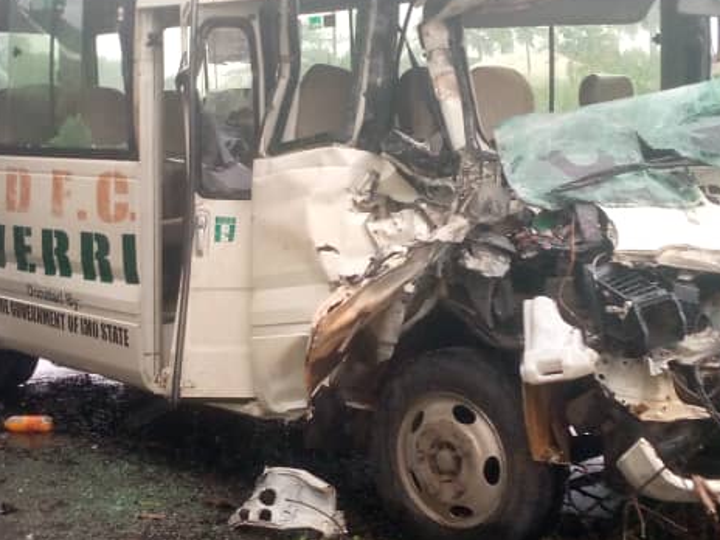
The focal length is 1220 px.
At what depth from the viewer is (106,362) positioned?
20.2ft

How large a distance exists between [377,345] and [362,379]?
251mm

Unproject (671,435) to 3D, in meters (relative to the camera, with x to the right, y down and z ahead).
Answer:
(0.95, 0.50, 3.79)

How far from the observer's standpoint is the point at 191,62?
533 centimetres

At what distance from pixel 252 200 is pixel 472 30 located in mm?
1189

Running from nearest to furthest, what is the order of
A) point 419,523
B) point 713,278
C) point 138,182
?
point 713,278, point 419,523, point 138,182

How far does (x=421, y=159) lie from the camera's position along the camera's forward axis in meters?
5.01

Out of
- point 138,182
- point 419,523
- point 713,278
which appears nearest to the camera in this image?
point 713,278

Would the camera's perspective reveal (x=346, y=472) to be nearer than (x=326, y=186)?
No

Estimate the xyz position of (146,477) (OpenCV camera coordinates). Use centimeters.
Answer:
(-105, 102, 600)

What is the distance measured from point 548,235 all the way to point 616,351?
589 mm

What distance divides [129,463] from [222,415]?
3.43 feet

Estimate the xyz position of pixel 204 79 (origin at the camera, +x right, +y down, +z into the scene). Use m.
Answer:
(-0.70, -0.85, 5.40)

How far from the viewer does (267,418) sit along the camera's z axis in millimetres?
5364

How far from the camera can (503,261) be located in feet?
14.2

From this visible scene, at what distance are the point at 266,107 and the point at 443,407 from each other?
1540 millimetres

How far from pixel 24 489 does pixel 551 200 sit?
302 centimetres

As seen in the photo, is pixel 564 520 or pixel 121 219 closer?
pixel 564 520

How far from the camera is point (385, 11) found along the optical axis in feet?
16.5

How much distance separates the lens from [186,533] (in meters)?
5.20

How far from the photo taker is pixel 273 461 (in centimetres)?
622

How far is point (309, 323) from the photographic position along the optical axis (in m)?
5.05
